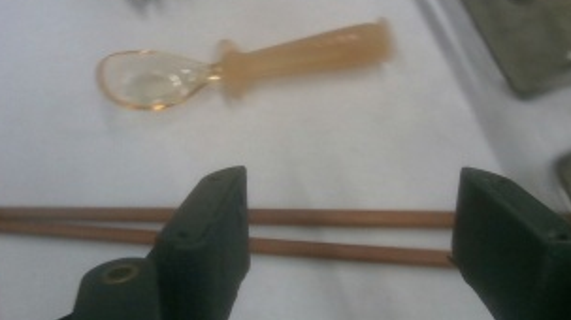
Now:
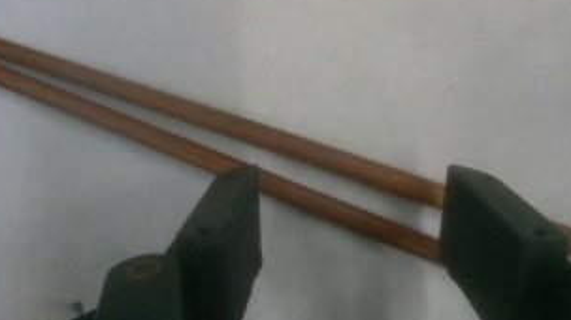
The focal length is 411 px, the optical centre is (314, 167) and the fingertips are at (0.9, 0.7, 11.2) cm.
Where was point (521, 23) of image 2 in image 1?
[382, 100]
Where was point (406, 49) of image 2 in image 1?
[316, 136]
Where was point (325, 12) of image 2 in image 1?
[259, 130]
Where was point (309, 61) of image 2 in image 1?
[258, 161]
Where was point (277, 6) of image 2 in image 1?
[229, 135]
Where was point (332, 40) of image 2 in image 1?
[269, 145]
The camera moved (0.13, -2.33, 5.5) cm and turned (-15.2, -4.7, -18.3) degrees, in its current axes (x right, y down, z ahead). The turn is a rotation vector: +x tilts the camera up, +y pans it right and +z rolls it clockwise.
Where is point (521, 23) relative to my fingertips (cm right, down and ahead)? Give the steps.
Match in image 1: (382, 100)
Lens distortion: small
Corrected for the turn = (382, 100) rotated by (15.2, 4.7, 18.3) degrees = (461, 13)
Disparity in x = 461 - 521 = -60 px
Pixels from centre = 461 - 314 = 147 px
Depth = (focal length · move right - pixels from centre · move ahead) / disparity = (411 · 0.13 - 147 · 5.5) / (-60) = (53.43 - 808.5) / (-60) = -755.07 / (-60) = 12.6 cm
Right of the camera = (x - centre x) · depth / focal length = (521 - 314) · 12.6 / 411 = 6.3 cm
Down from the camera = (y - centre y) · depth / focal length = (23 - 167) · 12.6 / 411 = -4.4 cm
Offset = (right, down, depth) - fingertips = (6.3, -4.4, 12.6) - (0.9, 0.7, 11.2) = (5.4, -5.1, 1.4) cm
If I closed now, would that point be between the fingertips? no
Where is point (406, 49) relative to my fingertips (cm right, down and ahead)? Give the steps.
Match in image 1: (316, 136)
Lens distortion: small
Corrected for the turn = (316, 136) rotated by (15.2, 4.7, 18.3) degrees = (379, 31)
Disparity in x = 379 - 406 = -27 px
Pixels from centre = 379 - 314 = 65 px
Depth = (focal length · move right - pixels from centre · move ahead) / disparity = (411 · 0.13 - 65 · 5.5) / (-27) = (53.43 - 357.5) / (-27) = -304.07 / (-27) = 11.3 cm
Right of the camera = (x - centre x) · depth / focal length = (406 - 314) · 11.3 / 411 = 2.5 cm
Down from the camera = (y - centre y) · depth / focal length = (49 - 167) · 11.3 / 411 = -3.2 cm
Offset = (right, down, depth) - fingertips = (2.5, -3.2, 11.3) - (0.9, 0.7, 11.2) = (1.6, -3.9, 0.1) cm
If I closed now, would that point be between the fingertips? no
